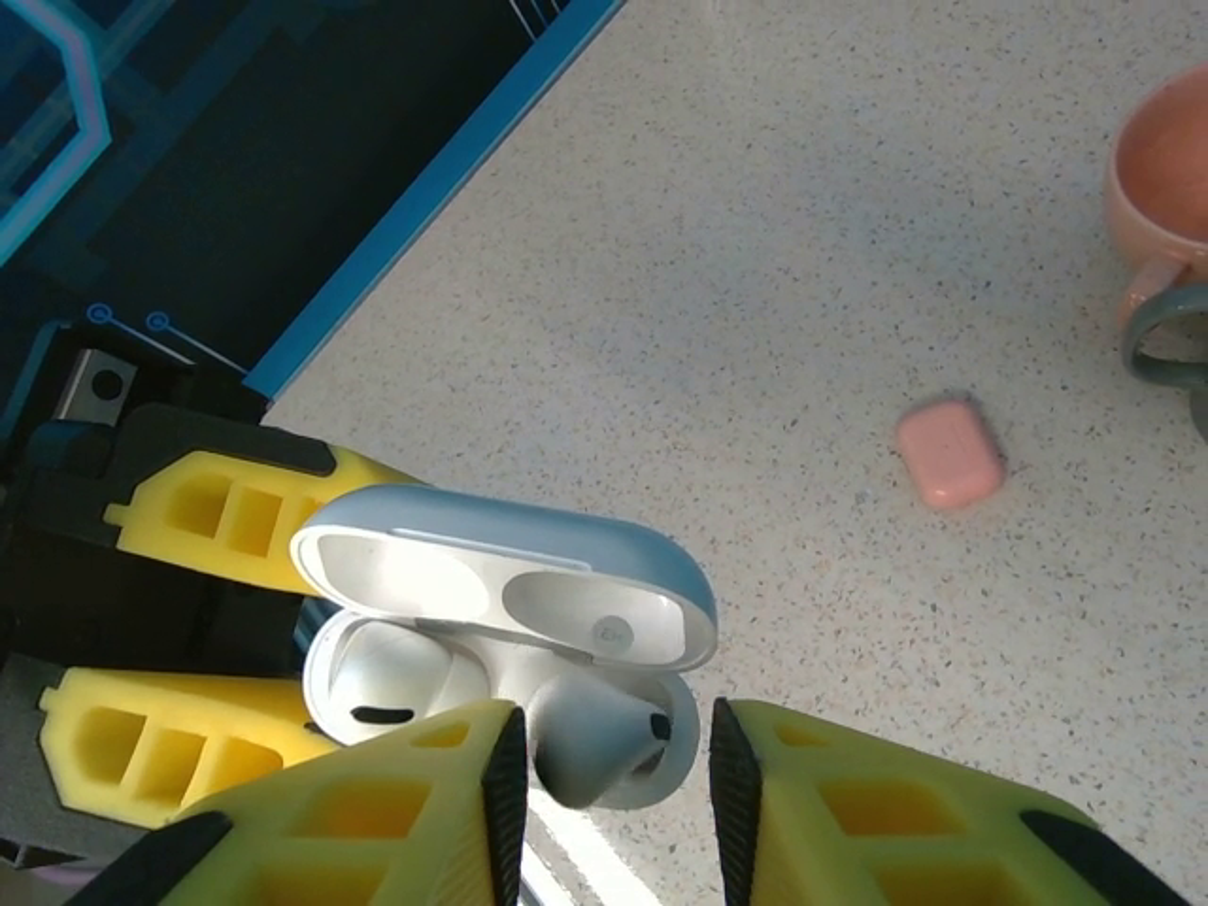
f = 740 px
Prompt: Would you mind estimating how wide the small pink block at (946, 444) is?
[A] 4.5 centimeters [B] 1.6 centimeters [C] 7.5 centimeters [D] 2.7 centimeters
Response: A

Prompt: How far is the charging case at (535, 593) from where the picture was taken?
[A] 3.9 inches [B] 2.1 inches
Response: A

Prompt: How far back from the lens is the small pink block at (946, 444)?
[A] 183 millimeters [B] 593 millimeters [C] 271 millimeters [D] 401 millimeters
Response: D

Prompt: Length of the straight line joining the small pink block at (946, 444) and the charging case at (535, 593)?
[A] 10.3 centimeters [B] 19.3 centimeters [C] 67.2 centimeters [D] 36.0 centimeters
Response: D

